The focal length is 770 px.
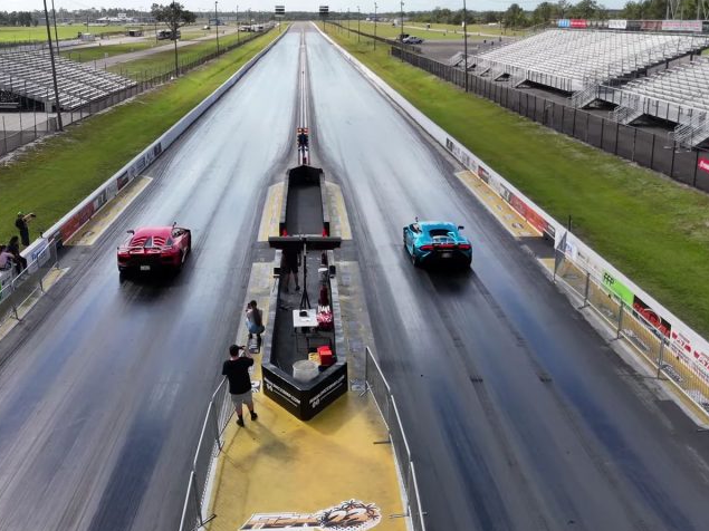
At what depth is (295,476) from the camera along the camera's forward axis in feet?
43.0

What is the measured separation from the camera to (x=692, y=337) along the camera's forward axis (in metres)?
17.0

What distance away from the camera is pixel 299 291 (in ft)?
72.1

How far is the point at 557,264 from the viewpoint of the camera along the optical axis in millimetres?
24773

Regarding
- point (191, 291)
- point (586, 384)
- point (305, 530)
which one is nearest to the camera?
point (305, 530)

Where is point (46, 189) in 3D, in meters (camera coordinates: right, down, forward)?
(-14.93, -3.71, 36.83)

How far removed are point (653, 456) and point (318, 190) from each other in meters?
25.2

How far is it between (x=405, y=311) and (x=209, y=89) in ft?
206

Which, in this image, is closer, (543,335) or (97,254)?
(543,335)

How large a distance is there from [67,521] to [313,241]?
688 centimetres

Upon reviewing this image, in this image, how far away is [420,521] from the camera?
11328 millimetres

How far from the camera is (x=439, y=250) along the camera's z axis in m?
24.6

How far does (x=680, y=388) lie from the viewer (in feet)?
56.0

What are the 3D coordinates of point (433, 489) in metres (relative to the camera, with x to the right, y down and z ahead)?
(1.36, 3.85, 13.35)

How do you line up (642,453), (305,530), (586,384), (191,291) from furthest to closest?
(191,291) → (586,384) → (642,453) → (305,530)

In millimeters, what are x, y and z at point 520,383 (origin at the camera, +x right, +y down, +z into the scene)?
(3699, 2625, 17380)

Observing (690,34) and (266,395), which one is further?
(690,34)

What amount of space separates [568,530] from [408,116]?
167 ft

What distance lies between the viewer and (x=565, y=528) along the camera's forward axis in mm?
12309

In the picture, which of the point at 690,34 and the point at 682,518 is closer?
the point at 682,518

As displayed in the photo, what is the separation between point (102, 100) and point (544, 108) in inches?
1452

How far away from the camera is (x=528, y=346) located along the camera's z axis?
19378mm

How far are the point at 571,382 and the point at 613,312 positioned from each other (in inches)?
174
